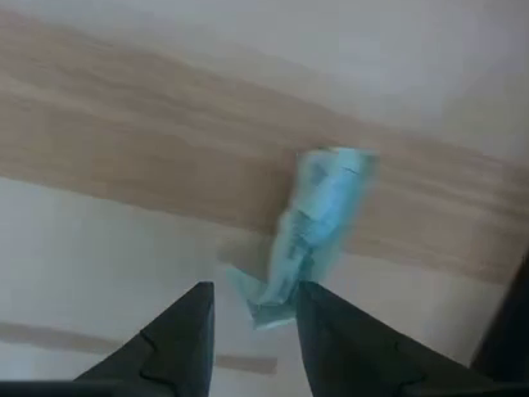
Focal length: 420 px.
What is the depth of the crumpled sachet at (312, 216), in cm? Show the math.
Actual size ≈ 5.3 cm
Endpoints: (251, 316), (354, 149)
Size in the image = √((354 − 251)² + (316 − 149)²) = 196 px
Distance = focal length × actual size / size in the image = 420 × 5.3 / 196 = 11.4 cm
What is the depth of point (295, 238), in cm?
11.1
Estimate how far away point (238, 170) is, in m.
0.108
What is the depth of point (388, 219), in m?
0.122
